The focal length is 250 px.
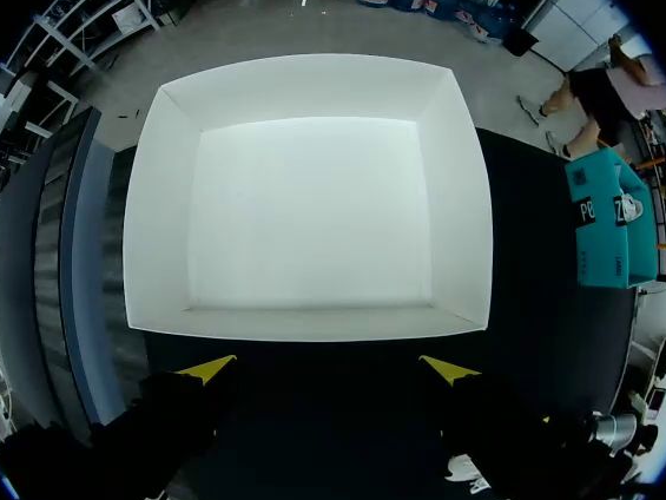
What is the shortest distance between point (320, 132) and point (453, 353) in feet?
1.329

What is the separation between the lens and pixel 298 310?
0.337 metres

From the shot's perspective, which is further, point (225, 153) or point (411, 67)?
point (225, 153)

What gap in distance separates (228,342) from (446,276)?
0.327 metres

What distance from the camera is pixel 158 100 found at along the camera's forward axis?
0.223 metres

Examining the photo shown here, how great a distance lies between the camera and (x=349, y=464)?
32.1 centimetres

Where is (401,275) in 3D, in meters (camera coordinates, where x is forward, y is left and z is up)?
(0.345, -0.098, -0.035)

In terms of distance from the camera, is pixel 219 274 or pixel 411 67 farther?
pixel 219 274

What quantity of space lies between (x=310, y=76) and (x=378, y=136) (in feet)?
0.475

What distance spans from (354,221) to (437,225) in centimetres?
11.9

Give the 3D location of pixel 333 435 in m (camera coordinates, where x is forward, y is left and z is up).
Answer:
(0.326, -0.001, -0.303)

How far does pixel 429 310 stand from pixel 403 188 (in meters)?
0.180

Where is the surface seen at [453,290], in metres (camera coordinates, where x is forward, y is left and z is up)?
(0.281, -0.149, -0.048)

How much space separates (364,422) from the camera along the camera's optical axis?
329mm

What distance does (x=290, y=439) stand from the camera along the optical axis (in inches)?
12.73

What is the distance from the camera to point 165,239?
279 mm

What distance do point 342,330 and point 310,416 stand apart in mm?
221

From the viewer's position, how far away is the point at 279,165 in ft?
1.154

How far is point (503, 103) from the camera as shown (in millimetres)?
376

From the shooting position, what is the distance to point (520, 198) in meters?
0.364
